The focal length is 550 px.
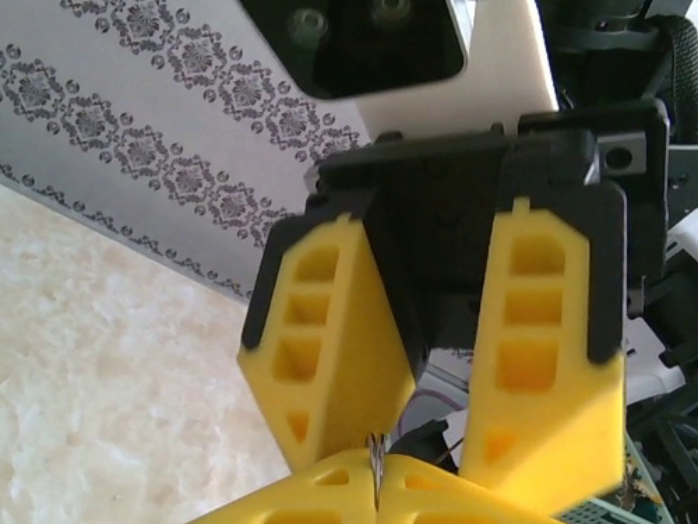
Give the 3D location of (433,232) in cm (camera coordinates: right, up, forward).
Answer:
(2.3, 0.8, 15.1)

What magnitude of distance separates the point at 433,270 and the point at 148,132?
1.814ft

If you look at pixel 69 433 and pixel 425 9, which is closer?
pixel 425 9

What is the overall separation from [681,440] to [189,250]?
3698 mm

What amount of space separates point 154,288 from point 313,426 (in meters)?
0.54

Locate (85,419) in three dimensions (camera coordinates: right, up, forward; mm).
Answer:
(-216, -130, 453)

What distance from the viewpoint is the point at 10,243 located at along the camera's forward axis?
532 mm

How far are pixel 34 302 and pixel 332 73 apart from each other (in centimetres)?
48.1

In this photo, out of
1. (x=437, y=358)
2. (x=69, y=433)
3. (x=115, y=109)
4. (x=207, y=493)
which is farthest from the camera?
(x=437, y=358)

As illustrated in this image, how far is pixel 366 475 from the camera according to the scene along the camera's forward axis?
8.0 centimetres

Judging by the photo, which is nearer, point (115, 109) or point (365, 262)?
point (365, 262)

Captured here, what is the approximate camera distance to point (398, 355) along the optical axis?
0.15 metres

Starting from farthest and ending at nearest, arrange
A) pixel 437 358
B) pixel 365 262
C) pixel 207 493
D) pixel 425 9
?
pixel 437 358 → pixel 207 493 → pixel 365 262 → pixel 425 9

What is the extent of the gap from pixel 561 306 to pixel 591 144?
0.04 m

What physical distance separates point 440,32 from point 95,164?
627 mm

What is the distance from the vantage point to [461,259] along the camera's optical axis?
15.4cm

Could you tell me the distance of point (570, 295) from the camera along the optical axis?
100 millimetres

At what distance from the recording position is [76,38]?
1.873 feet

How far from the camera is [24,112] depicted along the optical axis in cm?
61.2

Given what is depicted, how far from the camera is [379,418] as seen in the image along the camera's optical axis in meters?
0.13

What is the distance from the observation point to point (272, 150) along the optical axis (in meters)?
0.65

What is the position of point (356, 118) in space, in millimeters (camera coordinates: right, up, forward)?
(9, 163, 630)

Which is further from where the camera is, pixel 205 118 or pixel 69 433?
pixel 205 118
